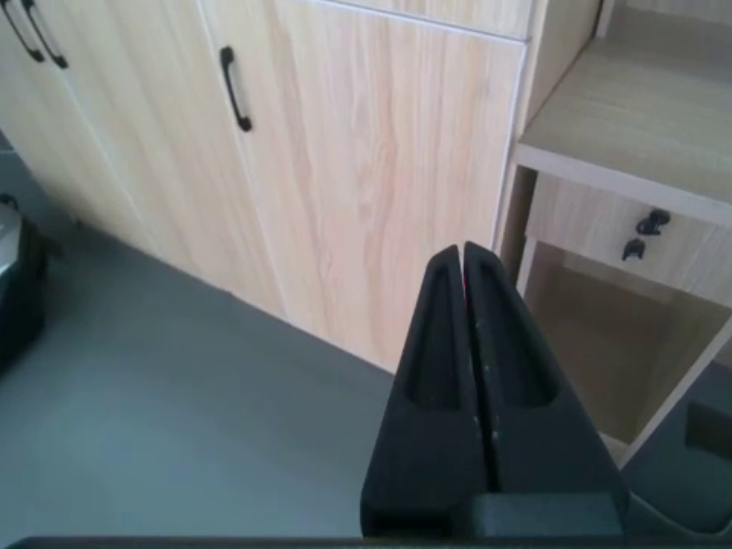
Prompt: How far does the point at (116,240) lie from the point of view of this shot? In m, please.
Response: 1.349 meters

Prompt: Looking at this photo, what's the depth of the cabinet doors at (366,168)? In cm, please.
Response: 66.8 centimeters

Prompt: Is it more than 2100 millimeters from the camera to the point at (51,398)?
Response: Nope

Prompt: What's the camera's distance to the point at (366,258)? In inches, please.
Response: 31.4 inches

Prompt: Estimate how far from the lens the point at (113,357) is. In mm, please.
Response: 1128 millimeters

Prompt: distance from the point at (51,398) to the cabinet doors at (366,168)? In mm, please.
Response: 857 millimeters

